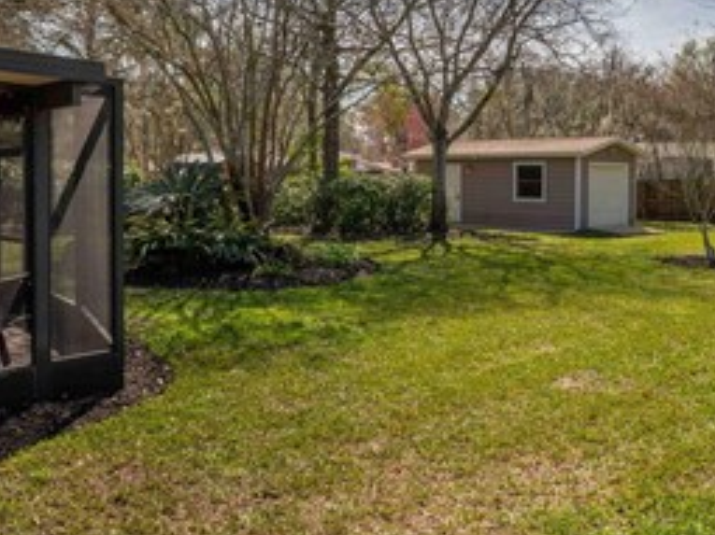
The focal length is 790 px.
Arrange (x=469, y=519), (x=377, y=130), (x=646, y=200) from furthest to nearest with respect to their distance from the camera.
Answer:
(x=377, y=130), (x=646, y=200), (x=469, y=519)

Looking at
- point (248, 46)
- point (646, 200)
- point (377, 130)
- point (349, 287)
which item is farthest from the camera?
point (377, 130)

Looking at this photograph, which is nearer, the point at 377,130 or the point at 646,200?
the point at 646,200

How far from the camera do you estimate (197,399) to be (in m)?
5.54

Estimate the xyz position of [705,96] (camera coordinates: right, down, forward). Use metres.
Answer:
(6.46, -3.17, 13.87)

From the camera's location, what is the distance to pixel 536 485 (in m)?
3.97

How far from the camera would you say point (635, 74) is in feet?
84.9

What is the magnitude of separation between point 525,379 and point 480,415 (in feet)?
3.02

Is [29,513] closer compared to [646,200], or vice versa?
[29,513]

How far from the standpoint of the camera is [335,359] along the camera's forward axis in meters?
6.48

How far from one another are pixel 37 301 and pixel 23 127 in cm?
124

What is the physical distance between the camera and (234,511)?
3.80 metres

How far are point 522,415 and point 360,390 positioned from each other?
1189 millimetres

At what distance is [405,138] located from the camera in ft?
128

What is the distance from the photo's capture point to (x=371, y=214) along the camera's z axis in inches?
684

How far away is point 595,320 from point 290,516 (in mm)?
4993

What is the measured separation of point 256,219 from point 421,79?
563 cm

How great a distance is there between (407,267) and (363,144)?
29660 millimetres

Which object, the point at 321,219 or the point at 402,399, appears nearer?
the point at 402,399

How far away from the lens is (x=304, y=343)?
708cm

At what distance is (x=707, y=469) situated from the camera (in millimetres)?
4092

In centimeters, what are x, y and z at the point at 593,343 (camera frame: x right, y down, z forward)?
(211, 66, 691)

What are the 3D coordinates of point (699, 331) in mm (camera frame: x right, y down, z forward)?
(3238, 596, 7259)
